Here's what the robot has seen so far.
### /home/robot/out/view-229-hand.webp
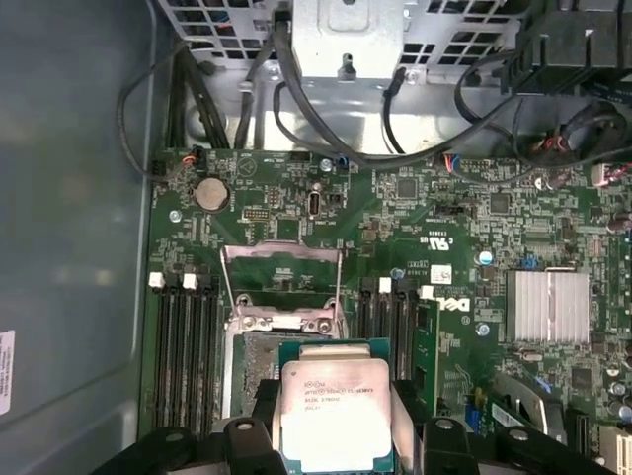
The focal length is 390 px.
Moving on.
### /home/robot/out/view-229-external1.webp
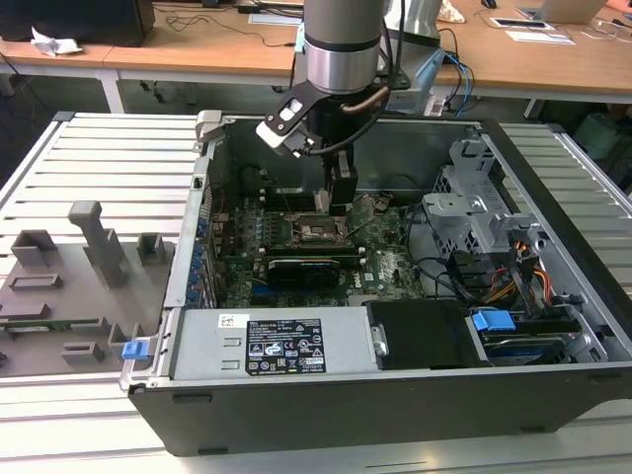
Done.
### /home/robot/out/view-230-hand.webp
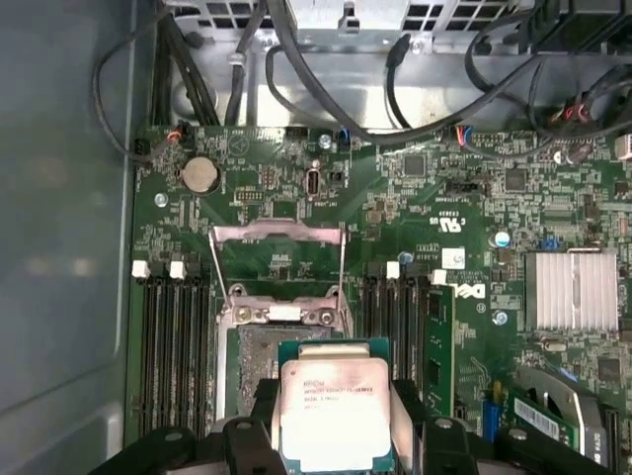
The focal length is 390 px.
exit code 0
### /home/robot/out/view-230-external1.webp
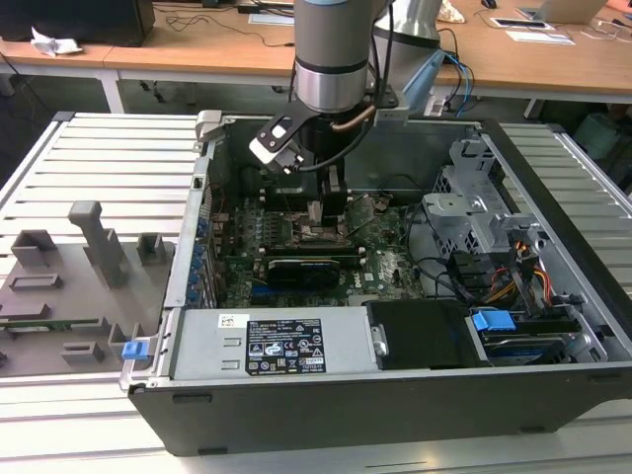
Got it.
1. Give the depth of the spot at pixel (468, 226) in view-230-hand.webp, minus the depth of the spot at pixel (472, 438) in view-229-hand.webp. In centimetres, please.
11.4 cm.
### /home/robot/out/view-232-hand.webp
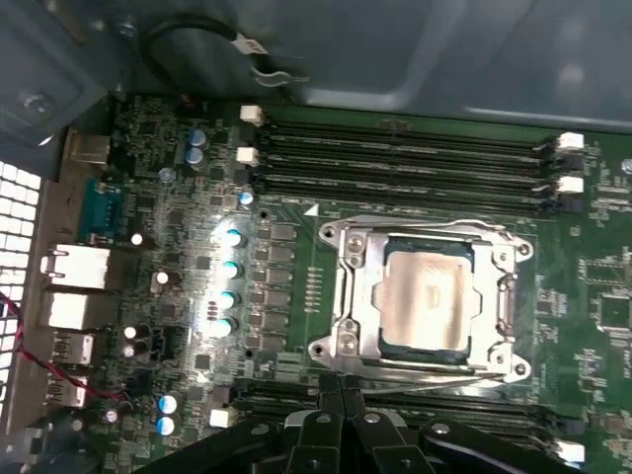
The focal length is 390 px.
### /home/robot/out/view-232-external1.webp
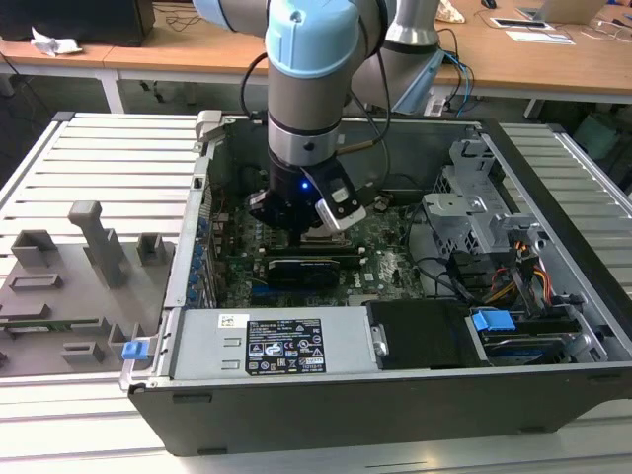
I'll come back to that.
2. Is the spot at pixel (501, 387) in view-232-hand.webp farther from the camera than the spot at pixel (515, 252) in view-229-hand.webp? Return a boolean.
False
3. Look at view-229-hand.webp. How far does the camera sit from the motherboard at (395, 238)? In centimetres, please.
24.5 cm.
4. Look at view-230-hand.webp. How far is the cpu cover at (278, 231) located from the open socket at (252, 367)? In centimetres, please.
7.7 cm.
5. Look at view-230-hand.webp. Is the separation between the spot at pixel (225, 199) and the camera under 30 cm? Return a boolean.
True
